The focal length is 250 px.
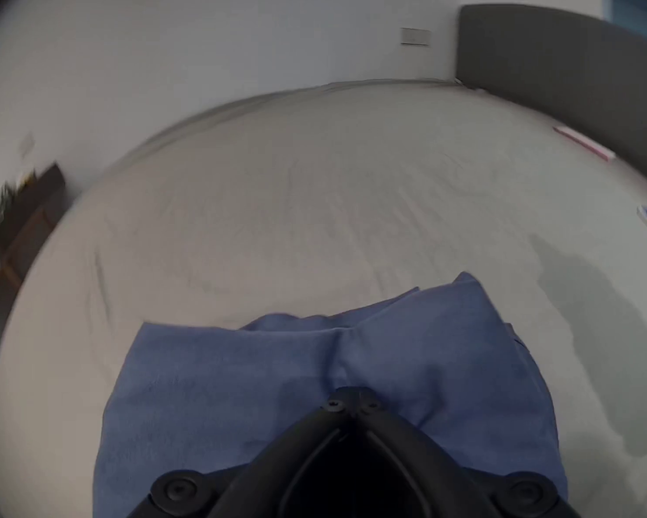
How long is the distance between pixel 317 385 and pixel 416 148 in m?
0.364

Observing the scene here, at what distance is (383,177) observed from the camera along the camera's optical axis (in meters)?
0.291

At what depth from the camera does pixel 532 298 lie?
145 mm

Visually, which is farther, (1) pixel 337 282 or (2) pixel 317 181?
(2) pixel 317 181

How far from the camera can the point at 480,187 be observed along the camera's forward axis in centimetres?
25.5

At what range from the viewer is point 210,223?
0.934ft

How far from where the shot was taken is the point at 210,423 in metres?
0.112

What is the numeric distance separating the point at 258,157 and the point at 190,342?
13.82 inches

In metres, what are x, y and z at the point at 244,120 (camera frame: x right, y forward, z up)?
(-0.254, 0.684, 0.430)

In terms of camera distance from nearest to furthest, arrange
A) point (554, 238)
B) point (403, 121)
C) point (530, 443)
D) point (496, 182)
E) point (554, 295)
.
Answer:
point (530, 443)
point (554, 295)
point (554, 238)
point (496, 182)
point (403, 121)

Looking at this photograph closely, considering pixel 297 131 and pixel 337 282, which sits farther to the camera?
pixel 297 131

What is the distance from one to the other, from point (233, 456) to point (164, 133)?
135.0 cm

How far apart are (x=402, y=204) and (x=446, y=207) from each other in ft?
0.151

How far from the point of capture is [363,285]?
18.2cm

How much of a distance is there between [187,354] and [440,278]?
0.187 metres

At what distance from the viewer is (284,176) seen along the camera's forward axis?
0.333m

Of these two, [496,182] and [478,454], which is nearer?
[478,454]

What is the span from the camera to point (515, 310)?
0.142 metres

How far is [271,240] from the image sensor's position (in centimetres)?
23.8

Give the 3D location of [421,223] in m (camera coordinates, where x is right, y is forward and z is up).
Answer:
(0.092, 0.222, 0.035)

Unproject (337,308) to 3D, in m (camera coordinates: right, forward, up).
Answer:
(0.010, 0.173, -0.035)

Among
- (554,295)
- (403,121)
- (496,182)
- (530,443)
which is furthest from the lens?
(403,121)

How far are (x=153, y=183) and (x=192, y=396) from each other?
0.522 meters
